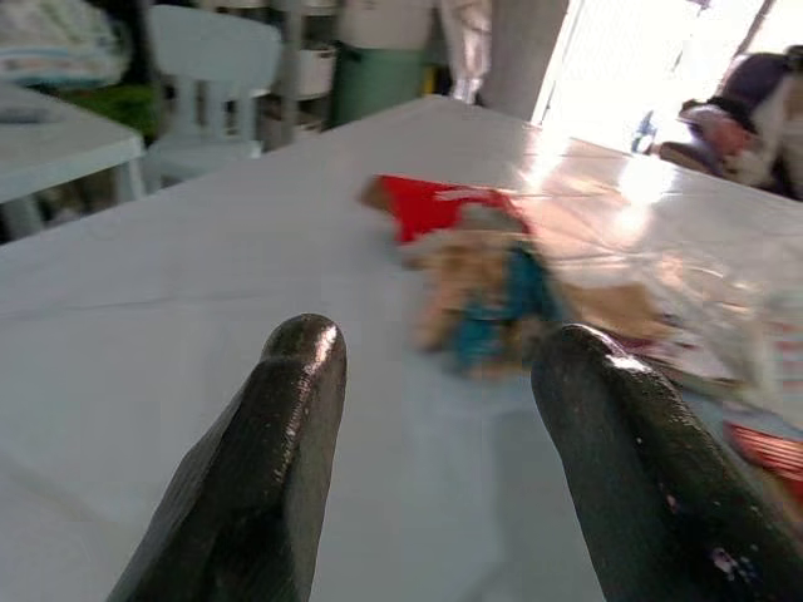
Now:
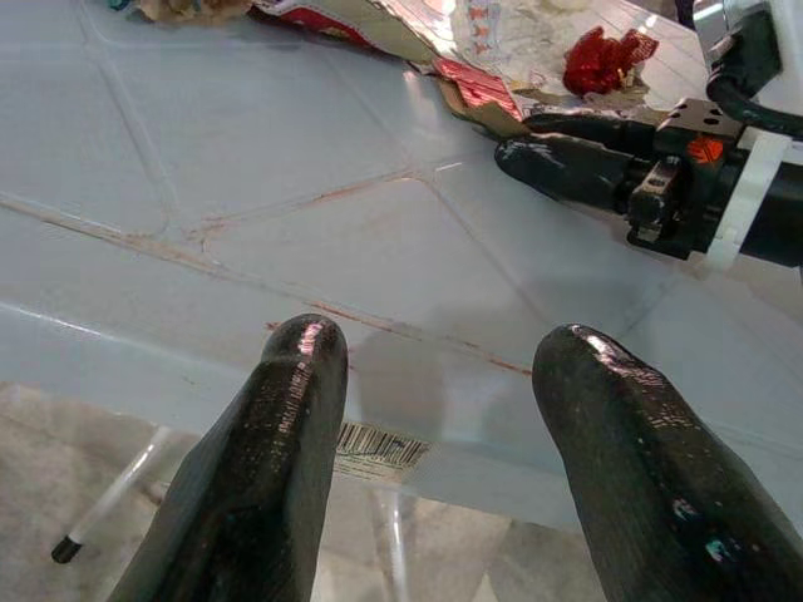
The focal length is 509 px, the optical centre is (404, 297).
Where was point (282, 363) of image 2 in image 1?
on the gripper
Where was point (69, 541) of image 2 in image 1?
out of view
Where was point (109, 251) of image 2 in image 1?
out of view
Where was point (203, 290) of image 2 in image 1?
out of view
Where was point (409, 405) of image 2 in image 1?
out of view
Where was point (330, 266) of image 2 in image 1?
out of view
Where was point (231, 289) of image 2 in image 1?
out of view
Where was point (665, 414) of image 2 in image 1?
on the gripper
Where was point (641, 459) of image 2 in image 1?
on the gripper
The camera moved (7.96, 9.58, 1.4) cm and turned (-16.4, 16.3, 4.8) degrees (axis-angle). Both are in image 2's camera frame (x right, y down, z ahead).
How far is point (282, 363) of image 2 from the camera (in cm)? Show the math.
In image 1: it moves with the camera, so can't triangulate
Depth ≈ 7.6 cm
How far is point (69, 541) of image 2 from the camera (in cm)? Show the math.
In image 1: out of view, so can't triangulate
Depth ≈ 69.7 cm
